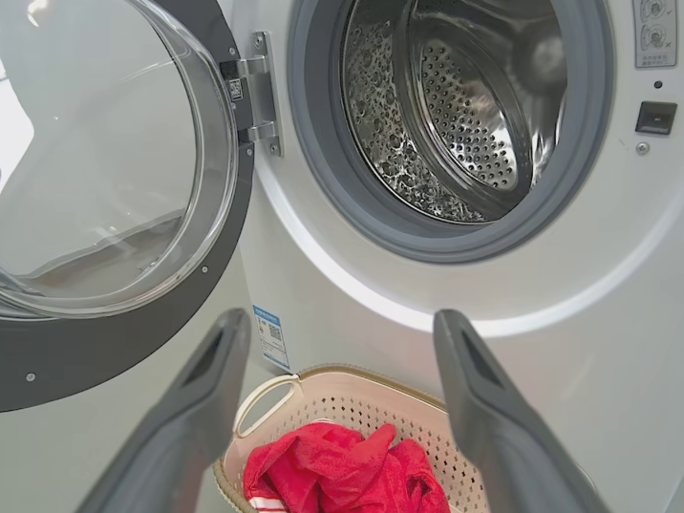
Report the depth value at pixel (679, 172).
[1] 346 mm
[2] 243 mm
1

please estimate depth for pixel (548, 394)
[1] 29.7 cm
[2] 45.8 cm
2

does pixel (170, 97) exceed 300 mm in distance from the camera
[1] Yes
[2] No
1

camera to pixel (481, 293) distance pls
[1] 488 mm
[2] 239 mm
1

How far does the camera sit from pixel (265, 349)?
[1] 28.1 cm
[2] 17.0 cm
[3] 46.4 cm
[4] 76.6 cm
4

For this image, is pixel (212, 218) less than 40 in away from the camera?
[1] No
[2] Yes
2

